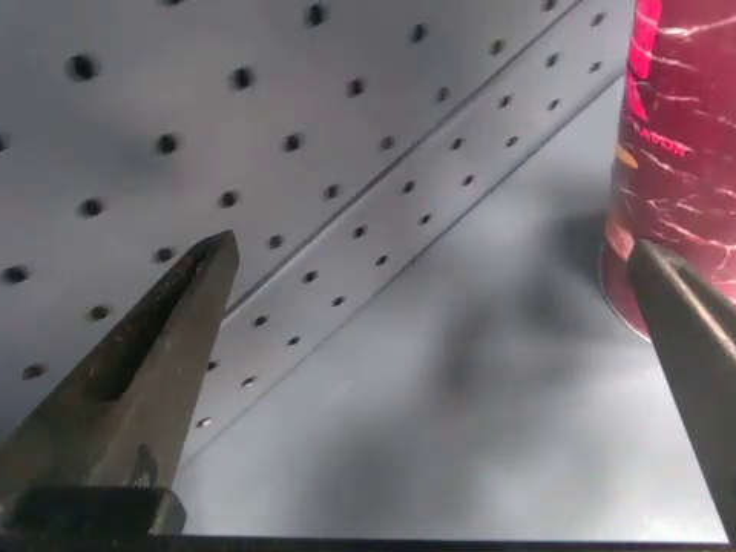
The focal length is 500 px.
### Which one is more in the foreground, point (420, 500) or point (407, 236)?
Point (420, 500).

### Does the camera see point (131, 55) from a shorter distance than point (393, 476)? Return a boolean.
True

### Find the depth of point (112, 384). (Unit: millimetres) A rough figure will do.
83 millimetres.

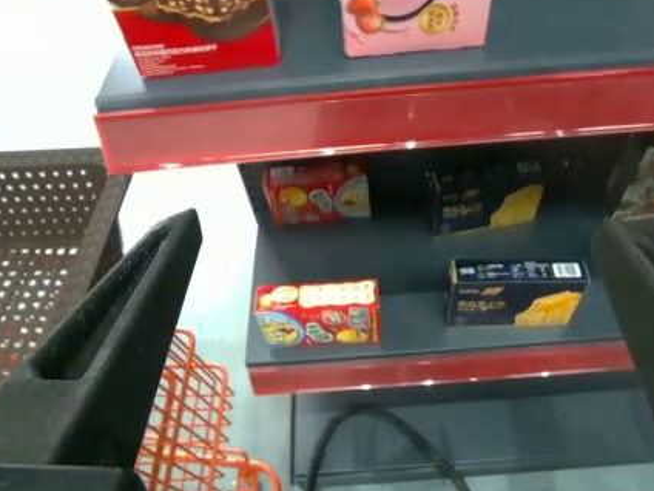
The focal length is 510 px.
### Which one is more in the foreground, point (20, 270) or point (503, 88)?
Point (503, 88).

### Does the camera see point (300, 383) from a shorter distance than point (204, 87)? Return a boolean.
False

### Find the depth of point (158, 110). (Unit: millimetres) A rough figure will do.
327 millimetres.

